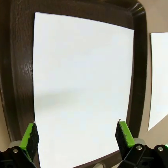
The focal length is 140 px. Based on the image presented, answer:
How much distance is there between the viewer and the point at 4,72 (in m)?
0.172

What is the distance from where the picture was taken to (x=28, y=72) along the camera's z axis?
199mm

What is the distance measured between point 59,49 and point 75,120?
130 mm

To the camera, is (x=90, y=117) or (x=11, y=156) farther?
(x=90, y=117)

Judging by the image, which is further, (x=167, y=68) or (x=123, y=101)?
(x=167, y=68)

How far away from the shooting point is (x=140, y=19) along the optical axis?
28.0cm

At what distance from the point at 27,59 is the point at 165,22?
41.6 centimetres

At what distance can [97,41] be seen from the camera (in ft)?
0.822

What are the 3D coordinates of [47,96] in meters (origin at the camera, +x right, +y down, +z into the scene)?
(-0.058, 0.020, 0.222)

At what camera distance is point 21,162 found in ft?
0.250

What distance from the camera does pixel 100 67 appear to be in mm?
264

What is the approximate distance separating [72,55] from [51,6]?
0.288 ft

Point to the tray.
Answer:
(79, 88)

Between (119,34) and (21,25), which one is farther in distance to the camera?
(119,34)

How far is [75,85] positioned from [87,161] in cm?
18.6

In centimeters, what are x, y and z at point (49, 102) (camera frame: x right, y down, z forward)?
(-5.7, 3.0, 22.4)

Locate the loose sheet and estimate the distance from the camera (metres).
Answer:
[164, 76], 0.410 metres

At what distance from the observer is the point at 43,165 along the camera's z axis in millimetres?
240

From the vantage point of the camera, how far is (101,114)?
0.288 meters
